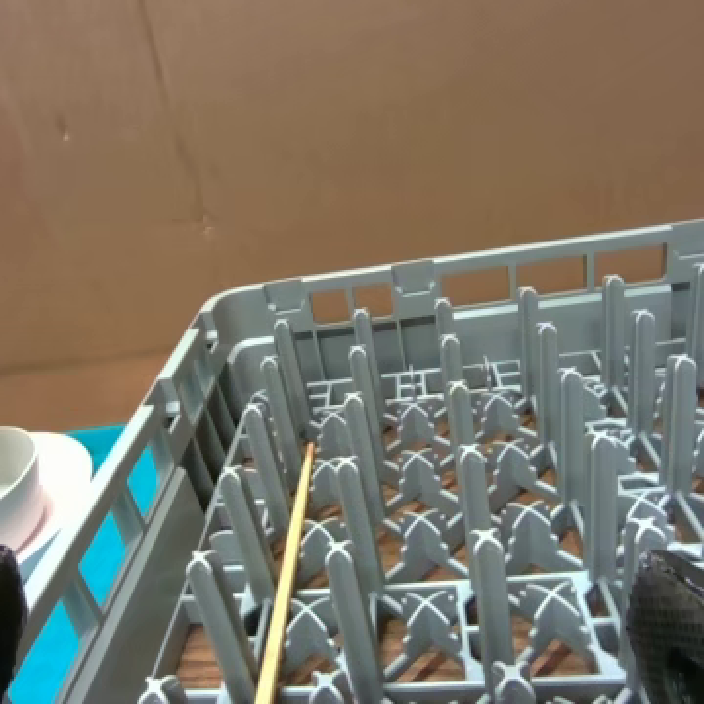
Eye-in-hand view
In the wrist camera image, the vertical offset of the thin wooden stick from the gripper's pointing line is 15.7 centimeters down.
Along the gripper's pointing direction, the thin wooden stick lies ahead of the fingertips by 12.1 centimeters.
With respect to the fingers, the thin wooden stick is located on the left.
